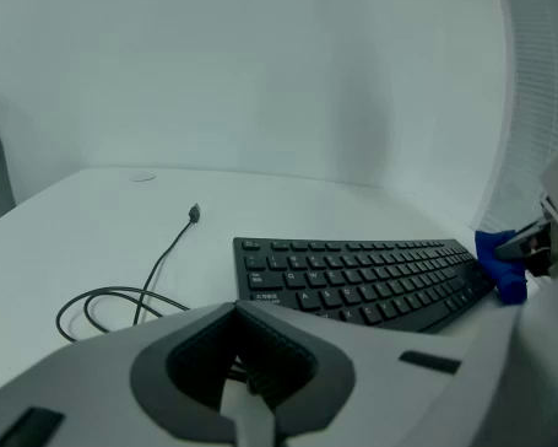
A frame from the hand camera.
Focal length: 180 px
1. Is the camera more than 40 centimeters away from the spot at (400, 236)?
nope
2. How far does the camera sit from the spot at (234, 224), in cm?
24.1 centimeters
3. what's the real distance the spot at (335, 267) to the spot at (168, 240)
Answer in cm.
17.3 centimeters
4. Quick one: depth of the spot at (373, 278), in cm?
16.3 centimeters
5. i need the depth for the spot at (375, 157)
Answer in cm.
57.7 centimeters
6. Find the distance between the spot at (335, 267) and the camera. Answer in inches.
6.5 inches
